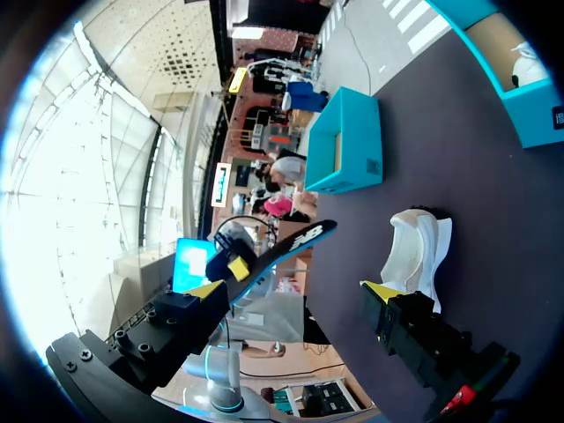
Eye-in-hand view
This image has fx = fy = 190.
Is pixel x=217, y=85 nearer the camera than pixel x=394, y=356, or is it the reverse? Reply in plain English.
Answer:
In the depth comparison of pixel x=217, y=85 and pixel x=394, y=356, the closer one is pixel x=394, y=356.
Looking at this photo, what's the depth of pixel x=358, y=237? Reply in plain English.
Answer:
From the lens, pixel x=358, y=237 is about 0.598 m away.
Is pixel x=336, y=73 nearer to the point the photo was taken from than pixel x=343, y=149? Answer yes or no.
Answer:
No.
What's the length of the vector from pixel x=394, y=356 to pixel x=273, y=97? Reply in plain English.
Answer:
Pixel x=394, y=356 and pixel x=273, y=97 sit about 7.460 m from each other.
Pixel x=378, y=360: less than 0.2 m from camera? Answer yes or no.
Answer:
No.
How long would a straight line from pixel x=378, y=360 to pixel x=358, y=237 be? Reply in plain English.
Answer:
The distance from pixel x=378, y=360 to pixel x=358, y=237 is 0.407 m.
How far away from the viewer does pixel x=273, y=97 sit? Reply in plain English.
Answer:
In this image, the depth of pixel x=273, y=97 is roughly 5.904 m.
